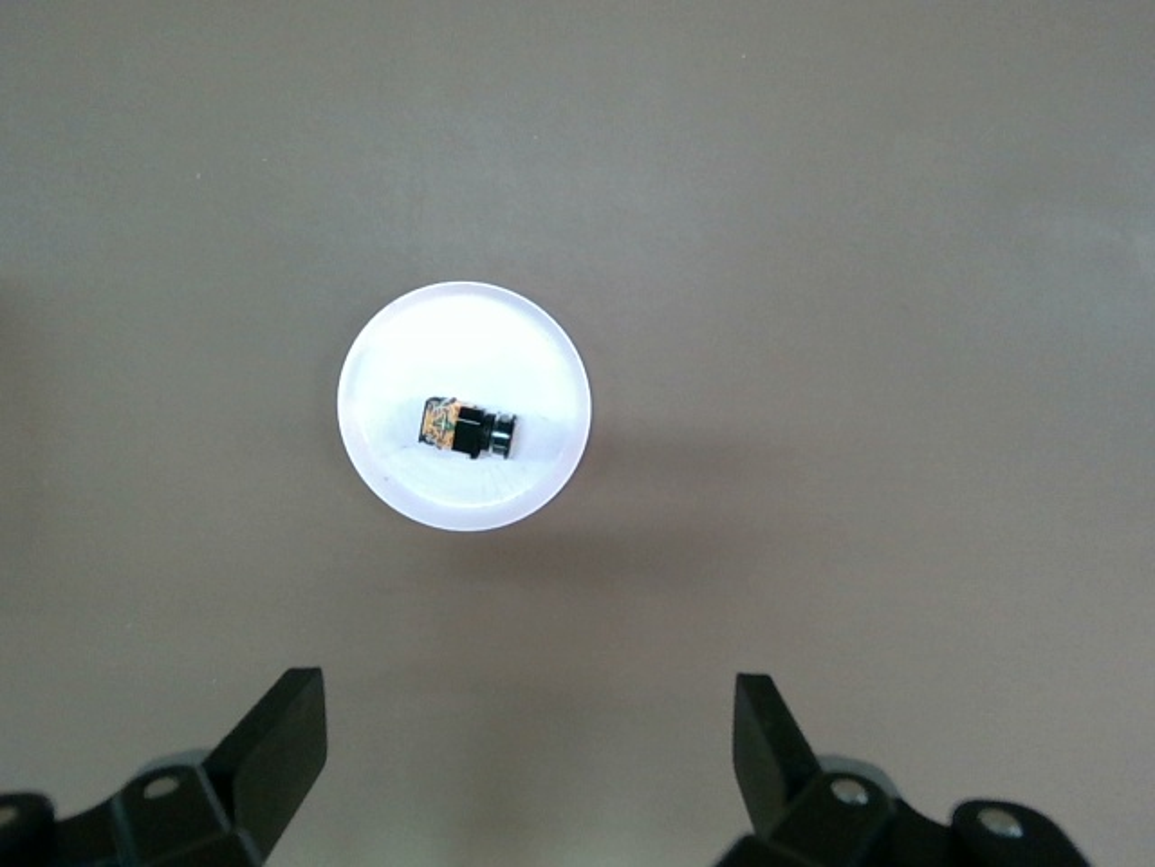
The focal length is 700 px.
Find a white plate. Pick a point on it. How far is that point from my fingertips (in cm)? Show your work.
Where the fingertips would meet: at (535, 690), depth ≈ 16.4 cm
White plate: at (475, 344), depth ≈ 51.7 cm
Ahead = object depth − fingertip depth = 51.7 − 16.4 = 35.3 cm
Right of the fingertips ≈ -6.8 cm
Down from the fingertips ≈ -12.8 cm
Distance = √(ahead² + right² + down²) = √(35.3² + (-6.8)² + (-12.8)²) = 38.2 cm
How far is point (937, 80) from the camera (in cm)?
50.5
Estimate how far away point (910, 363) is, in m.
0.540
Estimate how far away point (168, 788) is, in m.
0.105
